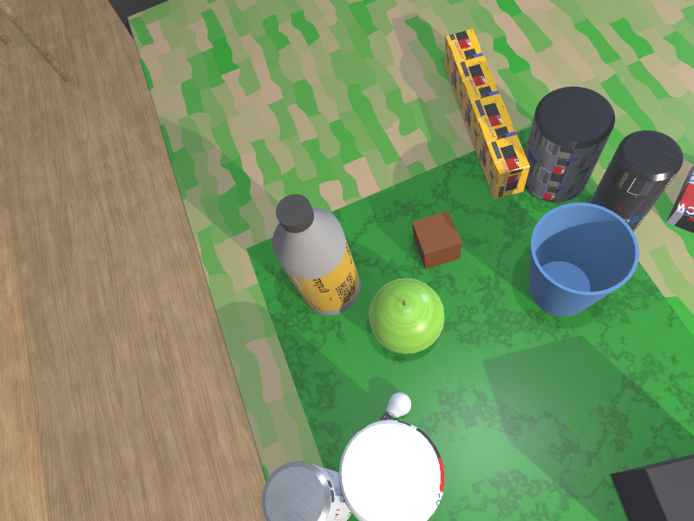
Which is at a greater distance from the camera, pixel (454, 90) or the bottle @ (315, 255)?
Pixel (454, 90).
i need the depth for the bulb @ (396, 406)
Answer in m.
About 0.527 meters.
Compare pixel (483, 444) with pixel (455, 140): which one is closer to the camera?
Pixel (483, 444).
